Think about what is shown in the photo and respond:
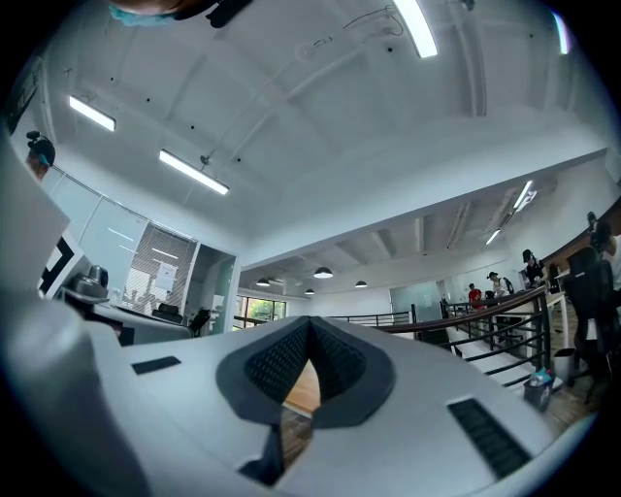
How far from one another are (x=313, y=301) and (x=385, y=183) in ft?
26.24

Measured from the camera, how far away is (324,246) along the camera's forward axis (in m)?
2.32

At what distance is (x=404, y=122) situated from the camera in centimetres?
179.1

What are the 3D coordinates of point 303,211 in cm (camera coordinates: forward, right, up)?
(273.7, -13.1, 65.1)

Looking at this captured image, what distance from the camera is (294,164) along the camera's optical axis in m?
2.75

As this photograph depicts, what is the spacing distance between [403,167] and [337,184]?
110.1 cm

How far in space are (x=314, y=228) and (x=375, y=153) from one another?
165.3 centimetres

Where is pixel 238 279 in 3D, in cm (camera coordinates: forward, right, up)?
(320.9, -171.0, -81.0)

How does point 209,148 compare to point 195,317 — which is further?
point 195,317

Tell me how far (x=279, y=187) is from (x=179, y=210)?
7.996ft

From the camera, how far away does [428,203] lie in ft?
4.45

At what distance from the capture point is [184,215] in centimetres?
270.6

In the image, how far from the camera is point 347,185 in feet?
7.41

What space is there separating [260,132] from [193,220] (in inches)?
95.73

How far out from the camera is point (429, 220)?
395.1cm

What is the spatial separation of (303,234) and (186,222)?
2.71 m

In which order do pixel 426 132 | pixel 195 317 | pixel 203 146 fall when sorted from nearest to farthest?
pixel 426 132 < pixel 203 146 < pixel 195 317

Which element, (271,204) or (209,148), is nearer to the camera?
(209,148)

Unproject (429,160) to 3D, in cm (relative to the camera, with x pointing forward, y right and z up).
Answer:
(148.0, 162.2, 114.9)

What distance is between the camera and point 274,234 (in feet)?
10.15

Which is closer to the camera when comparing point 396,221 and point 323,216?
point 396,221

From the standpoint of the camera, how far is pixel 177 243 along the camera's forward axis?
2421 mm

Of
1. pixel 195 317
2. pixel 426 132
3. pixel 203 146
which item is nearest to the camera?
pixel 426 132
